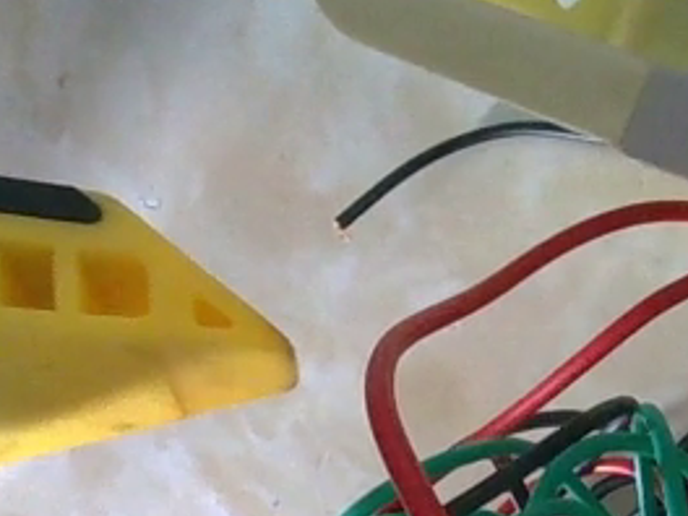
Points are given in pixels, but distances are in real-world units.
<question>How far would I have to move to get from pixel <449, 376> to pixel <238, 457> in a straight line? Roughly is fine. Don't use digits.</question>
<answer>Seven centimetres</answer>
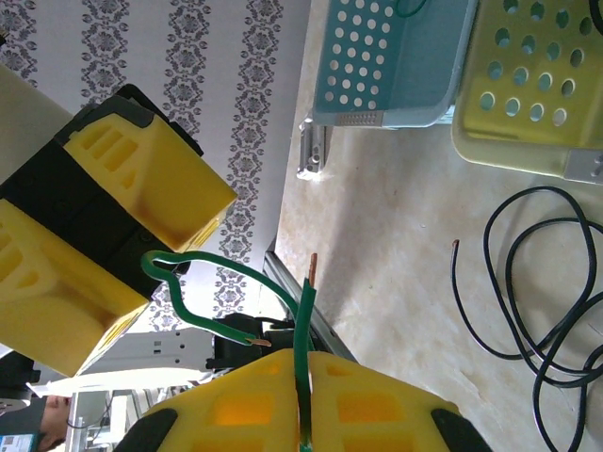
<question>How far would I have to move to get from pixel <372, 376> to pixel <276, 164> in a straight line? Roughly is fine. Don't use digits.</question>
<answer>Seventy-two centimetres</answer>
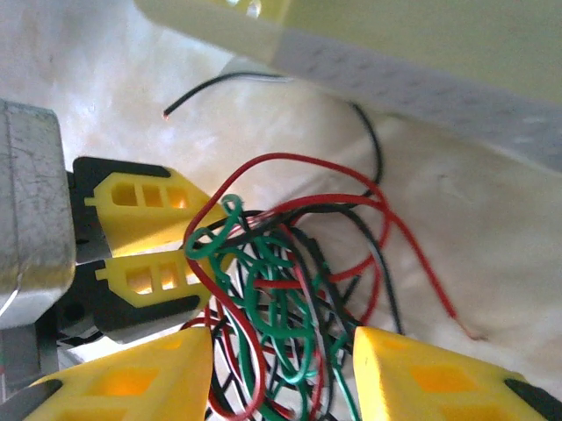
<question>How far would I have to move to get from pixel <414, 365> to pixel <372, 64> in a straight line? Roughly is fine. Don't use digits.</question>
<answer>Seven centimetres</answer>
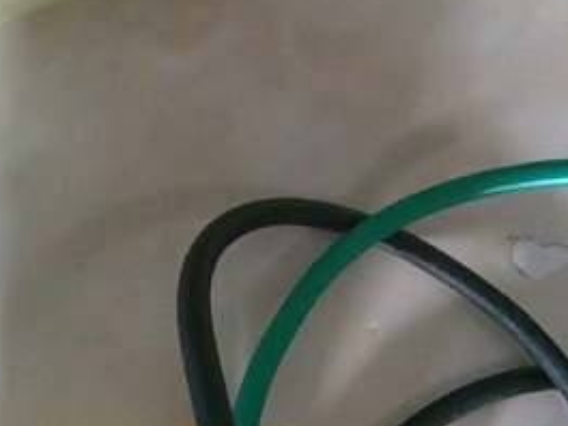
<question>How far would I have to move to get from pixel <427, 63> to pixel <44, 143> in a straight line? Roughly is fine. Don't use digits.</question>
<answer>Five centimetres</answer>
